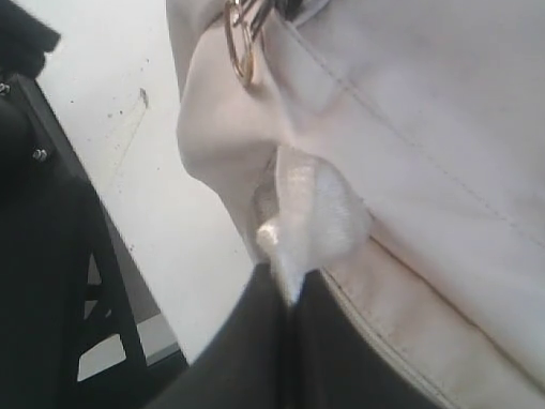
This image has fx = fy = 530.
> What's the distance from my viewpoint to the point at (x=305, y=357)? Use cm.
8.3 cm
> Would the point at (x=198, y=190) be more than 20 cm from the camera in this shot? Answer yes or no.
Yes
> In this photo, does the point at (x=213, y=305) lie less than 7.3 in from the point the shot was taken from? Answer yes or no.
No
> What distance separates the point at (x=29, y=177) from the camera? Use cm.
41.2 cm
